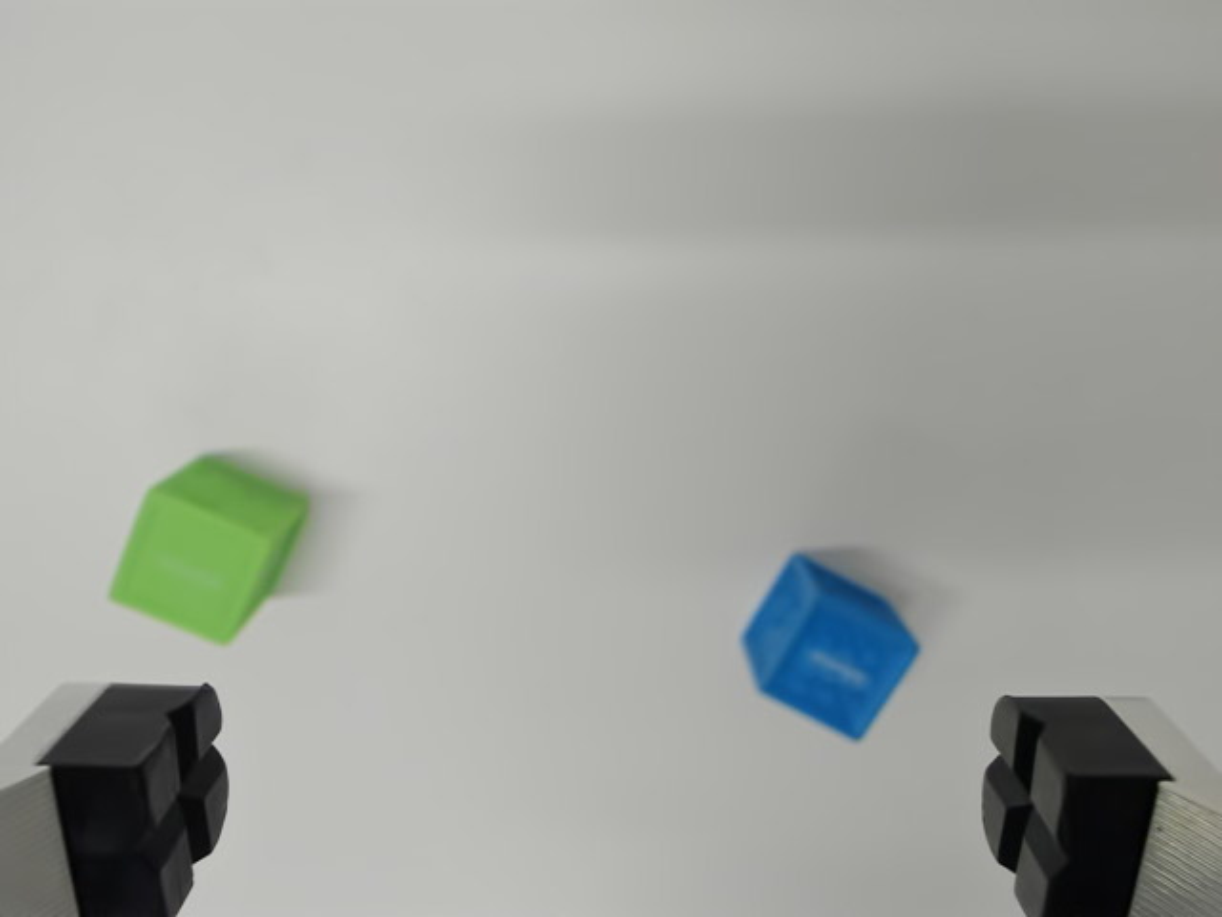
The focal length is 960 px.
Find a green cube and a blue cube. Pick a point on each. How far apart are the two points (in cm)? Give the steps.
Green cube: at (207, 545), depth: about 40.2 cm
Blue cube: at (829, 644), depth: about 42.5 cm
Difference in the image plane: about 26.6 cm
Depth difference = 42.5 - 40.2 = 2.3 cm
Distance = sqrt(difference in the image plane^2 + depth difference^2) = sqrt(26.6^2 + 2.3^2) = 26.7 cm
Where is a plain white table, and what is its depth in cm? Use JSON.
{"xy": [611, 249], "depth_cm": 43.0}
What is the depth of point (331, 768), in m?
0.49
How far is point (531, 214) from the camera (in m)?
0.43
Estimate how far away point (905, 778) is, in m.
0.50
